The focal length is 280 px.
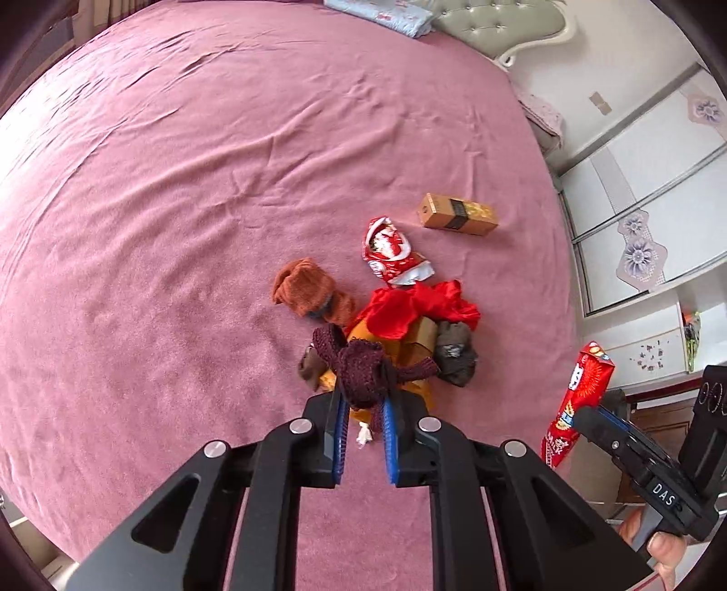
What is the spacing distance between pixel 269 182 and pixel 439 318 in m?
0.265

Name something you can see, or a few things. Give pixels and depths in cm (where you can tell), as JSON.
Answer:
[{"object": "grey sock", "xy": [456, 357], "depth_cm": 28.9}, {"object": "tan cardboard box", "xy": [456, 213], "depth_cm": 36.1}, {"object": "dark maroon knitted cord", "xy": [363, 368]}, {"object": "crumpled red-and-white wrapper", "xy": [392, 252], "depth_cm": 31.5}, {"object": "pink bed", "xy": [181, 181], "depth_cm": 26.8}]

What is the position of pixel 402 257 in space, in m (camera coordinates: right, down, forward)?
(0.043, -0.053, 0.314)

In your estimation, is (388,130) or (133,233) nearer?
(133,233)

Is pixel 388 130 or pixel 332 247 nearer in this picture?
pixel 332 247

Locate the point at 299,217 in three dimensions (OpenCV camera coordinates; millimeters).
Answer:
(-77, -103, 315)

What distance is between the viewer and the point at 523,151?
641mm

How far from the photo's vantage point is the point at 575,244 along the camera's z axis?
1.440m

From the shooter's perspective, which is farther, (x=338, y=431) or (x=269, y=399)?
(x=269, y=399)

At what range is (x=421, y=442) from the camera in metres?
0.074

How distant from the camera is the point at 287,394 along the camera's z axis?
0.251 meters

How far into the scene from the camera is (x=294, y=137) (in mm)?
348

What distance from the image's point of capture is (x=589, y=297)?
1.279 m

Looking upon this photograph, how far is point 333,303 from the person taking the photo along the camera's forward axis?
267 millimetres

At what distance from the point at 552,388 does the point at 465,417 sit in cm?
22.1

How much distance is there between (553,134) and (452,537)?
188.6cm

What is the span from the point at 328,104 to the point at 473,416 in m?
0.539

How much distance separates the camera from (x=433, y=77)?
0.607 m
